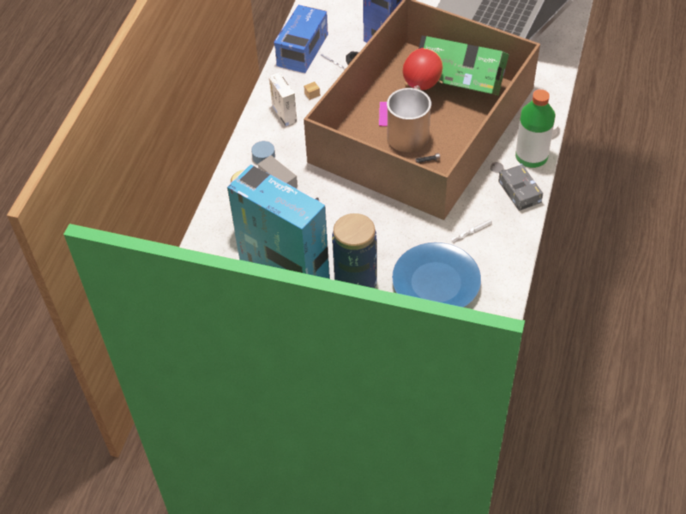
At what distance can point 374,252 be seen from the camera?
1831 millimetres

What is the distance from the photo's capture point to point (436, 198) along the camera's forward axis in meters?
1.975

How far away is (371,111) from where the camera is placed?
85.99 inches

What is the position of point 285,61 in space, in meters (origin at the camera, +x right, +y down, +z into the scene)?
(-0.121, -0.409, 2.255)

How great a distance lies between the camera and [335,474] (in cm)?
191.2

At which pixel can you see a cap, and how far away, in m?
(262,151), 2.102 m

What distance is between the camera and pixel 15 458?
2.573 metres

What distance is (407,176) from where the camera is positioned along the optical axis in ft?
6.470

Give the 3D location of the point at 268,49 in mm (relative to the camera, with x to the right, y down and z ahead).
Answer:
(-235, -658, 3424)

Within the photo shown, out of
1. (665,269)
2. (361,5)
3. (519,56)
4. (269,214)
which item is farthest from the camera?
(665,269)

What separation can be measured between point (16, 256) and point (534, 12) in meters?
1.531

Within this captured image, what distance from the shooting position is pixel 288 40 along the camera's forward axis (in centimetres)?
222.6

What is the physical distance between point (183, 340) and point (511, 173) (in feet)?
2.385

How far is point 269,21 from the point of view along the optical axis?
3.503m

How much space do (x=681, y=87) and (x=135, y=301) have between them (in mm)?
2189

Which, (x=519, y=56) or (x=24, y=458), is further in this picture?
(x=24, y=458)

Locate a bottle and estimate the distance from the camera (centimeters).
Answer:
[535, 131], 200.5 centimeters

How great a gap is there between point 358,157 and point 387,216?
122 millimetres

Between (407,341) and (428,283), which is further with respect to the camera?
(428,283)
